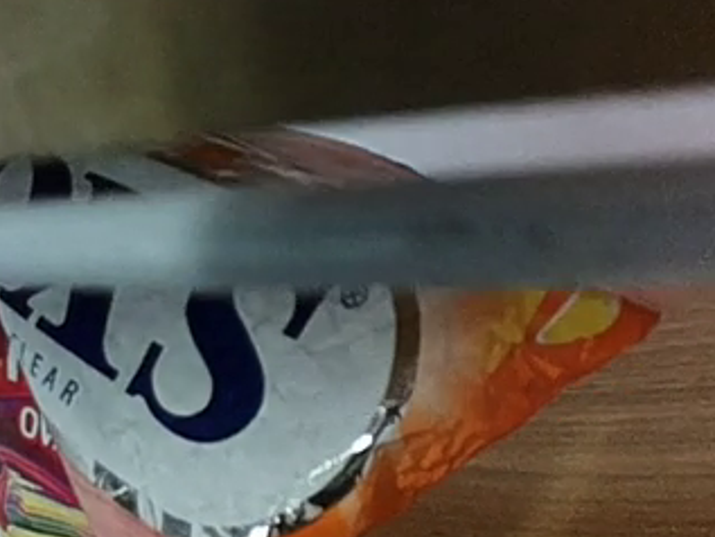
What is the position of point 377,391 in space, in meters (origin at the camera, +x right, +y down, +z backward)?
(0.002, 0.011, -0.072)

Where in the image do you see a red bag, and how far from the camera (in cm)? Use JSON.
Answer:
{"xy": [192, 391], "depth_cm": 7.4}

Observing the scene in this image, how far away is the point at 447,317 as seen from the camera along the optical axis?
74 mm

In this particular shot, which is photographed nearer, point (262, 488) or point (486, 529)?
point (262, 488)

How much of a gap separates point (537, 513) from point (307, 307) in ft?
0.445

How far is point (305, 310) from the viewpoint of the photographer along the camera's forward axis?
0.244 feet

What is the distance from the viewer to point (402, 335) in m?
0.073

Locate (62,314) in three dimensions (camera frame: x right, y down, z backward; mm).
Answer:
(-32, 5, -80)

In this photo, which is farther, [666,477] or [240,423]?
[666,477]

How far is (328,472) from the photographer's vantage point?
7.0 cm

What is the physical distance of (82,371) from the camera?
78 millimetres

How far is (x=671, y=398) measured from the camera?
0.664 feet

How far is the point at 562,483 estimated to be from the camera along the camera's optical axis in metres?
0.192

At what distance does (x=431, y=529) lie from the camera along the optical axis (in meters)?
0.191

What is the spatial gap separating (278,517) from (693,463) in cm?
14.9

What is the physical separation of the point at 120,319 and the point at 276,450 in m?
0.022
